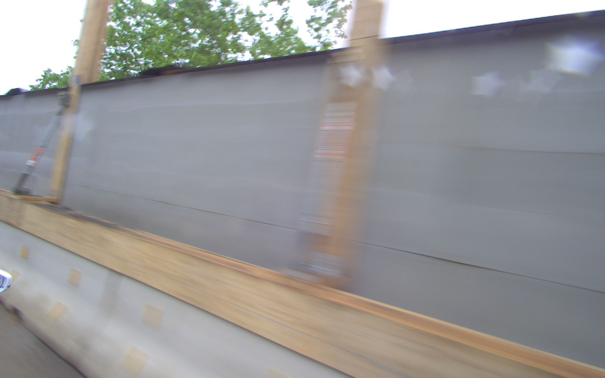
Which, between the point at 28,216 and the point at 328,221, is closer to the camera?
the point at 328,221

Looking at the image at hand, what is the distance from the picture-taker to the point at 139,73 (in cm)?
338

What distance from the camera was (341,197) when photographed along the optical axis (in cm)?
210

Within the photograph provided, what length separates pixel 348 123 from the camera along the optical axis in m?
2.11

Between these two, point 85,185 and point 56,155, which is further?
point 56,155

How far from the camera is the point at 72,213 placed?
3.17 m

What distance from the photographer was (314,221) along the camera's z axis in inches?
84.7

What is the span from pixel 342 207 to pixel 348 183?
16 centimetres

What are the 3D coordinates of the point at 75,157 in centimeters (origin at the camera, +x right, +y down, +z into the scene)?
(-297, -49, 403)

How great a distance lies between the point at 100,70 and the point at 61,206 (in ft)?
6.86

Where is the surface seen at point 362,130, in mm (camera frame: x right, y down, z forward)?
(393, -426, 2069)

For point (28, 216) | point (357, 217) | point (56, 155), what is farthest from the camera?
point (56, 155)

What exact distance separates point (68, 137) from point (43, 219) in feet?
4.35

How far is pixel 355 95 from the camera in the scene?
6.82 feet

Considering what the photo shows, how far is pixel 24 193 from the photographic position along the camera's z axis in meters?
3.84

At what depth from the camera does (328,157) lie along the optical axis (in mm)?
2124

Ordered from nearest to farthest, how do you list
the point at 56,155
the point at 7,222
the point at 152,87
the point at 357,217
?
the point at 357,217 → the point at 152,87 → the point at 7,222 → the point at 56,155

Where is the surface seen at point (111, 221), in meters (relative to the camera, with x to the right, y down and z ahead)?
(-2.11, 0.26, 3.40)

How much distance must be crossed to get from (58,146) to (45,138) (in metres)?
0.34

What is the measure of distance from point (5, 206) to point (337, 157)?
14.6 feet

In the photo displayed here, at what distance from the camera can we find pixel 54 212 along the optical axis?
3254mm

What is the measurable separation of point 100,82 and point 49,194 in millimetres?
1699

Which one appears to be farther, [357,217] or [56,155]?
[56,155]
